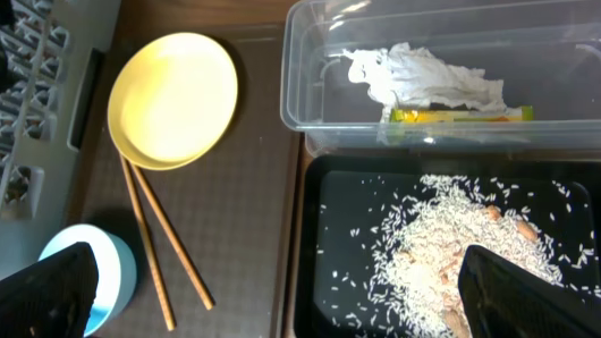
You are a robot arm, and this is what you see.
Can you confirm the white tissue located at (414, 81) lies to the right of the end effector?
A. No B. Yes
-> B
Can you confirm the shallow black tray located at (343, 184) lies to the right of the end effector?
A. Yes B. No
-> A
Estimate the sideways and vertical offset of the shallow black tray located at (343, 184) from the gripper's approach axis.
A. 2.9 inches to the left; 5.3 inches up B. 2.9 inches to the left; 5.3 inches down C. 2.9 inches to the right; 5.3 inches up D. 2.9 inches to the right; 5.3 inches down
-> D
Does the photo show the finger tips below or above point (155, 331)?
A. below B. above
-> B
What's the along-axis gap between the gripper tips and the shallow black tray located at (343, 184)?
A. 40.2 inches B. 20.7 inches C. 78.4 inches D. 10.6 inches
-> D
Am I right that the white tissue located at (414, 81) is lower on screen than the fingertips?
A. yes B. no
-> B
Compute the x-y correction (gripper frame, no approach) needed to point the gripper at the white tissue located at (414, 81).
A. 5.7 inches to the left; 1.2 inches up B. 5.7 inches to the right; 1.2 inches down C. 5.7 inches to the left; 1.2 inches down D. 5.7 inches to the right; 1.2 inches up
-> B
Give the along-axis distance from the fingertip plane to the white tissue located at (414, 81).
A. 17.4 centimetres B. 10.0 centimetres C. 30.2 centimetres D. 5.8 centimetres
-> C
